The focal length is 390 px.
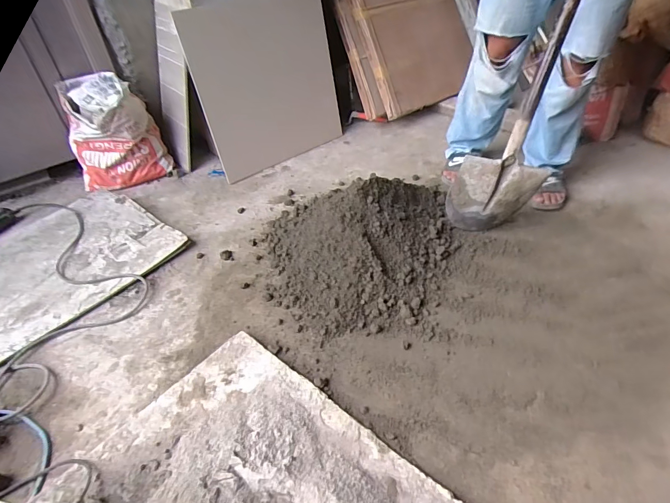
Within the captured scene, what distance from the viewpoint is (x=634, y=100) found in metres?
1.556

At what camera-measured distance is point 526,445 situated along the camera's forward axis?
0.733m

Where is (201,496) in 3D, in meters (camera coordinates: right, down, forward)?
(-0.213, 0.389, 0.624)

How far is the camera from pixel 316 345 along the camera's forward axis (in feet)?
3.022

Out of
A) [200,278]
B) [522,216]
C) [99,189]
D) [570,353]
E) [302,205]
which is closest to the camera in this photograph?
[570,353]

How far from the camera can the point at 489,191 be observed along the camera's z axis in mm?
1037

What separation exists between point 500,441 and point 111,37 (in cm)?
181.6

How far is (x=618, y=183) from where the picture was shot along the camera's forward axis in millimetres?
1352

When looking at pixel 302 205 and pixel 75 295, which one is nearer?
pixel 75 295

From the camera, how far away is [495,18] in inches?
40.04

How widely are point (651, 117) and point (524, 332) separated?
128.2 cm

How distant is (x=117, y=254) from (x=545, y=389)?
3.885ft

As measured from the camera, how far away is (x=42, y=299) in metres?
1.084

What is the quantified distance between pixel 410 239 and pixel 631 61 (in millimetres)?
1180

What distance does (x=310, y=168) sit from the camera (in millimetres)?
1570

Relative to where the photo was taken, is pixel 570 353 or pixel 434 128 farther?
pixel 434 128

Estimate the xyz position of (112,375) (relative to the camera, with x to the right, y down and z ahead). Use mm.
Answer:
(-488, 272, 862)

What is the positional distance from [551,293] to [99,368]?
1095 mm

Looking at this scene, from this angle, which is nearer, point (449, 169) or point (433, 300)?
point (433, 300)

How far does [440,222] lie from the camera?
3.921 feet

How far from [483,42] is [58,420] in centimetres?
137.1

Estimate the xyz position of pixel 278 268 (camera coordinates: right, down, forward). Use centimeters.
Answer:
(-15.9, 4.7, 110.9)

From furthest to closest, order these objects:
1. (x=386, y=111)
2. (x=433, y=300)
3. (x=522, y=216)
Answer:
(x=386, y=111)
(x=522, y=216)
(x=433, y=300)
